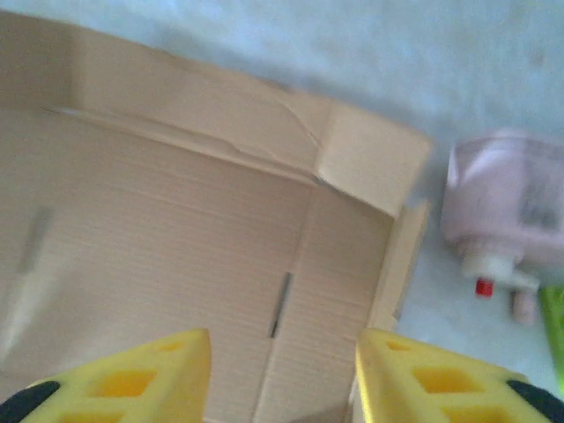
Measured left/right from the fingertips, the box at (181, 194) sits 7 centimeters to the left.
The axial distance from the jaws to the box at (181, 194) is 15 centimeters.
